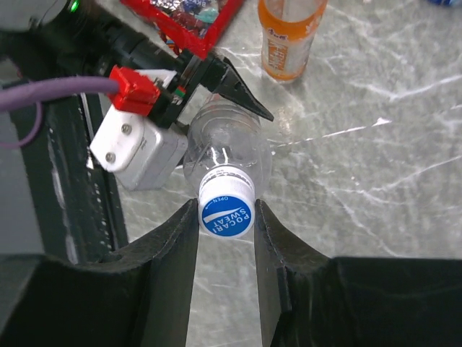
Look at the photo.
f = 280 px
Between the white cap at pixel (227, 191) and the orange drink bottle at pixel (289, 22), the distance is 19.1 cm.
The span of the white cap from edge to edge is 2.6 cm.
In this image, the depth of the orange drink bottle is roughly 24.9 cm.
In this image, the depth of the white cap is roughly 13.1 cm.
